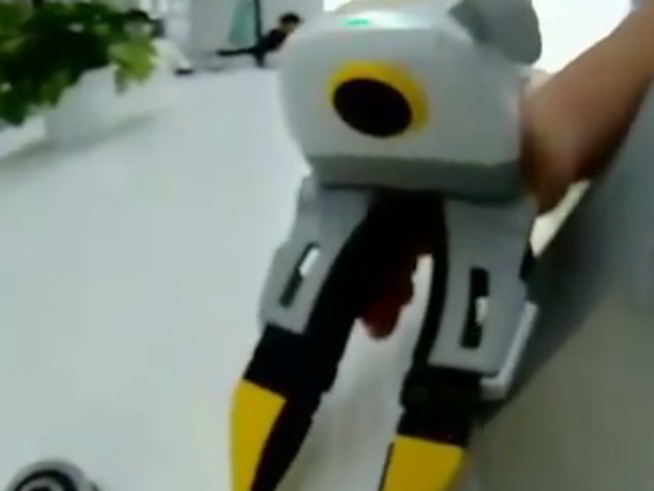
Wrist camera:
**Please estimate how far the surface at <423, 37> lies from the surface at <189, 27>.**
4966 millimetres

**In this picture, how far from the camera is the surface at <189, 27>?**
4192 millimetres

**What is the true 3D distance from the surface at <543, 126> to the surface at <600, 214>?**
55 millimetres

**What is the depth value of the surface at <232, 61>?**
2078 millimetres

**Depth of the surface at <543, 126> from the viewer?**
168 millimetres

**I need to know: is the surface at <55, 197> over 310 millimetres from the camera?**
Yes

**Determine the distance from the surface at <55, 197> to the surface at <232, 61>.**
1892 millimetres

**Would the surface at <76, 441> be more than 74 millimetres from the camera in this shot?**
Yes

